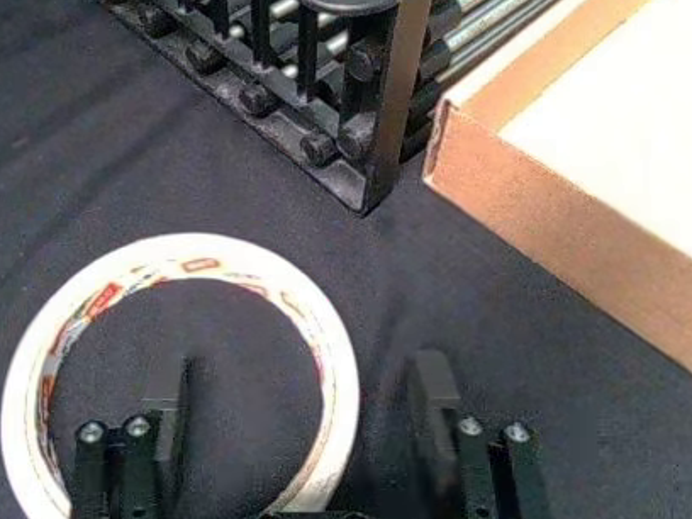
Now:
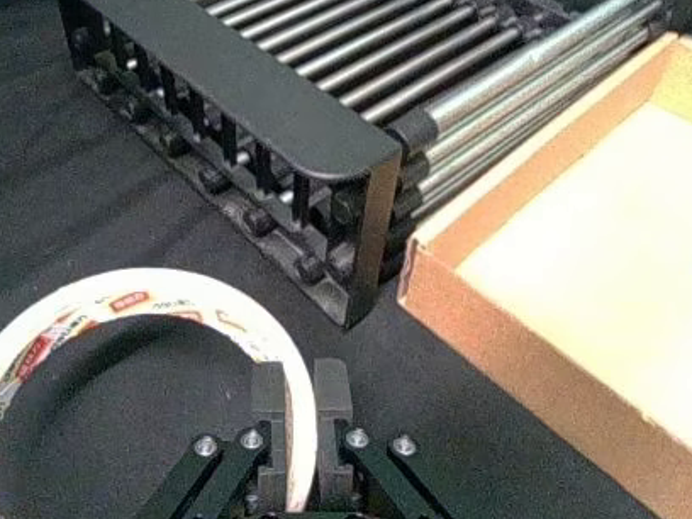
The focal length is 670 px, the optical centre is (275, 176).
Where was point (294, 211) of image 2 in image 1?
[298, 85]
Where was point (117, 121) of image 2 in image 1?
[90, 2]
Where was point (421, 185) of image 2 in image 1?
[450, 41]
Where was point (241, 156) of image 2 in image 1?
[235, 30]
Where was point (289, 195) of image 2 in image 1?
[292, 70]
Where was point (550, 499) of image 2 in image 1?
[609, 391]
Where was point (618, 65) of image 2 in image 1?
out of view
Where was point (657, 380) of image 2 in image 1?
out of view
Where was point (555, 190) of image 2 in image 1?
[592, 59]
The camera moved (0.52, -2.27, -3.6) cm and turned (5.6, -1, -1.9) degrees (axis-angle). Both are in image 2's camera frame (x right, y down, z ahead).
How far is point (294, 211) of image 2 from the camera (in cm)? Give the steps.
In image 1: (298, 85)
Lens distortion: small
Without the rotation = (298, 85) rotated by (-5.6, 1, 1.9) degrees = (311, 152)
Disparity in y = 152 - 211 = -59 px
Pixels from centre = 152 - 176 = -24 px
Depth = (focal length * move down - pixels from centre * move ahead) / disparity = (670 * (-2.27) - (-24) * (-3.6)) / (-59) = (-1520.9 - 86.4) / (-59) = -1607.3 / (-59) = 27.2 cm
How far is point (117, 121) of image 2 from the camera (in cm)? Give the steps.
In image 1: (90, 2)
Lens distortion: small
Without the rotation = (90, 2) rotated by (-5.6, 1, 1.9) degrees = (111, 65)
Disparity in y = 65 - 121 = -56 px
Pixels from centre = 65 - 176 = -111 px
Depth = (focal length * move down - pixels from centre * move ahead) / disparity = (670 * (-2.27) - (-111) * (-3.6)) / (-56) = (-1520.9 - 399.6) / (-56) = -1920.5 / (-56) = 34.3 cm
